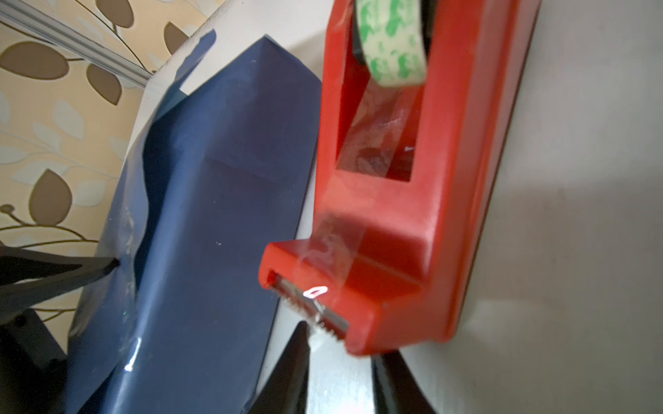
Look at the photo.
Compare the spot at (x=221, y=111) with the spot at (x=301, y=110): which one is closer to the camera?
Comparing the spot at (x=221, y=111) with the spot at (x=301, y=110), the nearer to the camera is the spot at (x=221, y=111).

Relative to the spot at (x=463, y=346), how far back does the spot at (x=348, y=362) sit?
Along the optical axis, the spot at (x=348, y=362) is offset behind the spot at (x=463, y=346) by 2.6 cm.

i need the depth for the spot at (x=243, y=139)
Along the camera's viewing axis, the spot at (x=243, y=139) is 12.0 cm out.

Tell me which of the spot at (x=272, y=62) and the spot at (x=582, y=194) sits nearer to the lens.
Comparing how far the spot at (x=272, y=62) and the spot at (x=582, y=194) are from the camera, the nearer is the spot at (x=582, y=194).

